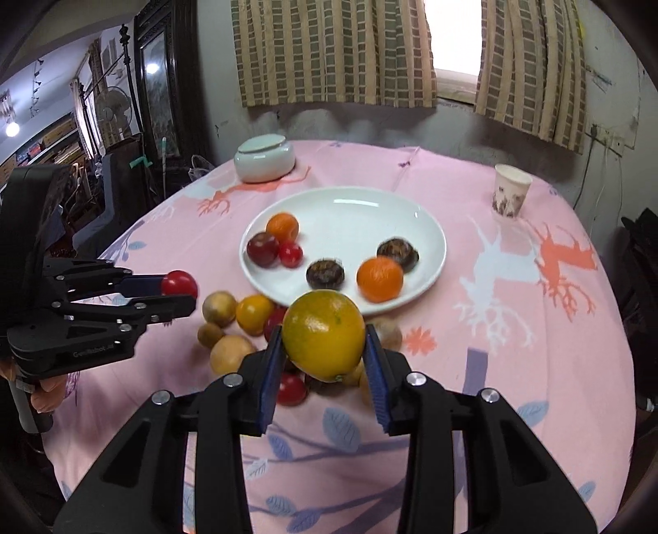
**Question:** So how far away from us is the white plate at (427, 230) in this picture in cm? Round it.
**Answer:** 32 centimetres

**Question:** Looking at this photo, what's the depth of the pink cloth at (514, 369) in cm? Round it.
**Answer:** 18 centimetres

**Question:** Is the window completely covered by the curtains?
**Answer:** No, there is an uncovered gap between the curtains.

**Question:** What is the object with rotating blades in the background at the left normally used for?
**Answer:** It is normally used for moving air to cool a room.

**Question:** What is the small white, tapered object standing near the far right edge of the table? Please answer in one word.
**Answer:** Cup

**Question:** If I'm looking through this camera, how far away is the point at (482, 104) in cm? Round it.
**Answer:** 61 centimetres

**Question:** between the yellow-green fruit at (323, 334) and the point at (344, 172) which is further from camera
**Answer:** the point at (344, 172)

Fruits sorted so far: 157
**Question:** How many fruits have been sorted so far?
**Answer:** 157 fruits

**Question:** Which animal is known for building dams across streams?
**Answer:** The beaver is known for building dams across streams.

